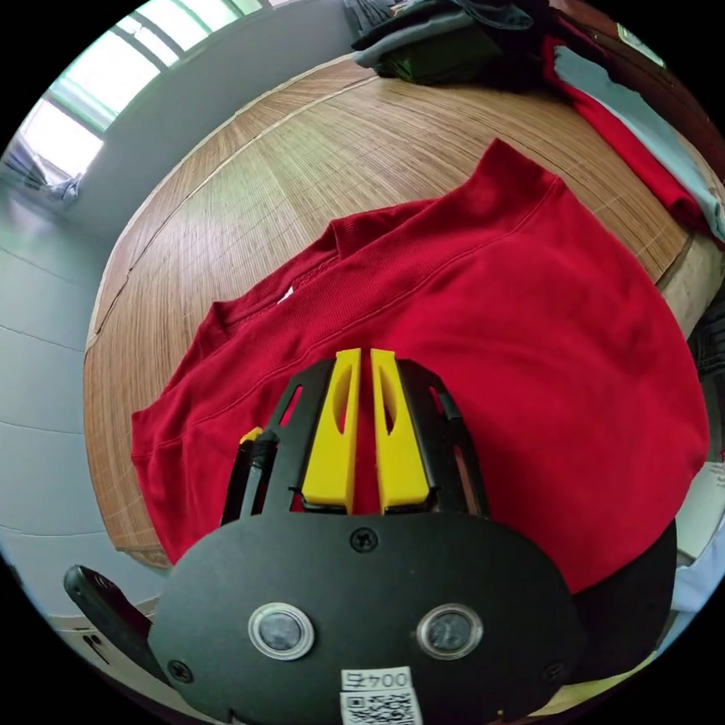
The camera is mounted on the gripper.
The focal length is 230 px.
Is it the spot at <241, 240> or the spot at <559, 385> that's closer to the camera?
Answer: It's the spot at <559, 385>.
which one closer to camera, the spot at <383, 294> or the spot at <453, 336>?
Answer: The spot at <453, 336> is closer to the camera.
Is the separation between the spot at <371, 273> and the camera under 300 mm? Return a boolean.
Answer: true
Depth ordering question: the spot at <273, 171> in front of the spot at <540, 268> relative to the camera? Return a boolean.
Answer: false
